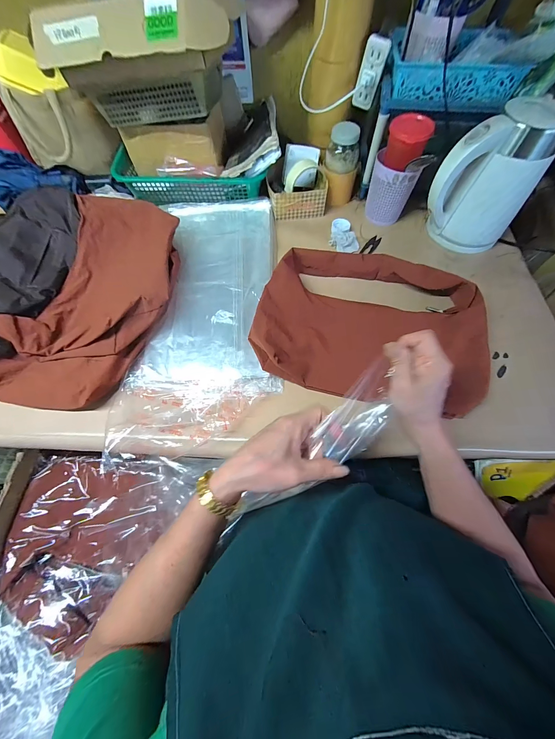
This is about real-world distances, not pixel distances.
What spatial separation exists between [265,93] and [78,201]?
0.510 m

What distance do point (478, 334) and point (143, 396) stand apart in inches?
22.53

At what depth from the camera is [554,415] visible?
44.1 centimetres

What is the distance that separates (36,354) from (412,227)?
0.803 meters

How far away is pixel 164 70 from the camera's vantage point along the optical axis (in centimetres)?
44.3

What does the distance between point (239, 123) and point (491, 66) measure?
0.520m

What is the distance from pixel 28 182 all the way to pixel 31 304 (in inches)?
15.38

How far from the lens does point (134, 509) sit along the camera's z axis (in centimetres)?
58.7

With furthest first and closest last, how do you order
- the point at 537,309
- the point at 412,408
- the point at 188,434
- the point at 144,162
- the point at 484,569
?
the point at 144,162, the point at 537,309, the point at 188,434, the point at 412,408, the point at 484,569

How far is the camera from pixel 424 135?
490 mm

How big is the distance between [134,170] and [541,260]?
1031mm

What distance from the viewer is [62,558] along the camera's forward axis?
55.9 centimetres

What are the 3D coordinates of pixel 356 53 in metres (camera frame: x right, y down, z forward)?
(0.150, -0.605, 0.517)

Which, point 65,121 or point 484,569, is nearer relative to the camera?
point 484,569

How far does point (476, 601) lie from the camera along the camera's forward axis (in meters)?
0.204

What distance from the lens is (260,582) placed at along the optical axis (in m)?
0.222

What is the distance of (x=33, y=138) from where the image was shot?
57.7 centimetres

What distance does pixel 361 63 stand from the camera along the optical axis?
1.722 ft

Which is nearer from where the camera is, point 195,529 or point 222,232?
point 195,529

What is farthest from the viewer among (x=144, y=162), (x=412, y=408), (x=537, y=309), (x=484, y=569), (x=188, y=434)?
(x=144, y=162)

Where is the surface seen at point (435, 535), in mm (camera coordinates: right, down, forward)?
(154, 162, 265)

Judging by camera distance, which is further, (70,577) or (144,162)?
(144,162)

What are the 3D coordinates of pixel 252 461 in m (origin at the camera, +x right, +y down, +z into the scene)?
(-0.025, 0.090, 0.266)
